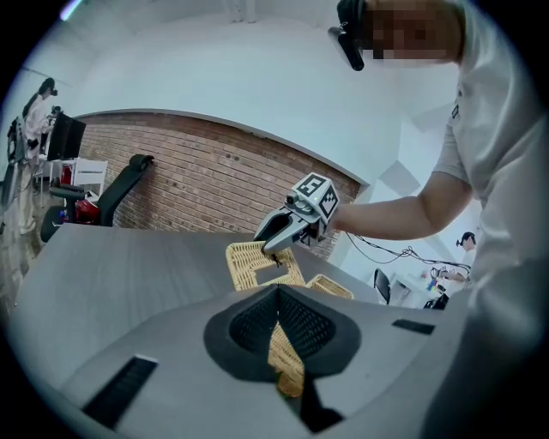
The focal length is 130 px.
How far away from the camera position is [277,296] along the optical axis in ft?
0.327

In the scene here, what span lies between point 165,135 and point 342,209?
1.430 metres

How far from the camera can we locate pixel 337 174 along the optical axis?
3.212ft

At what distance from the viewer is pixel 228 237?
0.623 meters

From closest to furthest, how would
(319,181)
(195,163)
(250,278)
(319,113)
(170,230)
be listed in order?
1. (250,278)
2. (319,181)
3. (319,113)
4. (195,163)
5. (170,230)

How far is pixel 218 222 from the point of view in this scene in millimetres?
1001

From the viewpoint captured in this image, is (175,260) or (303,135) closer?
(175,260)

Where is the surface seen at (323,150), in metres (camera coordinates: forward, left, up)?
(0.812, -0.343, 0.495)

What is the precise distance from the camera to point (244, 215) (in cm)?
100.5

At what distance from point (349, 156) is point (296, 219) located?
2.935 feet

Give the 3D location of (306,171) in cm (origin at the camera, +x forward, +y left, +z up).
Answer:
(96.4, -24.9, 39.1)

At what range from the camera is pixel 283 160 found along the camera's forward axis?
93.8 centimetres

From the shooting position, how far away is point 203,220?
990mm

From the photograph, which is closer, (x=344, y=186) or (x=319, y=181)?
(x=319, y=181)

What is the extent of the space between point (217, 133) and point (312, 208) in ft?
3.401

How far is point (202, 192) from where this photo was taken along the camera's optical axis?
94.3 centimetres

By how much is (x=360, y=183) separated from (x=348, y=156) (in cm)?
30.7

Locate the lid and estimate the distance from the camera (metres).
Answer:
(254, 261), 0.218 metres

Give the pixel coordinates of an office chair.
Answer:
[120,185]
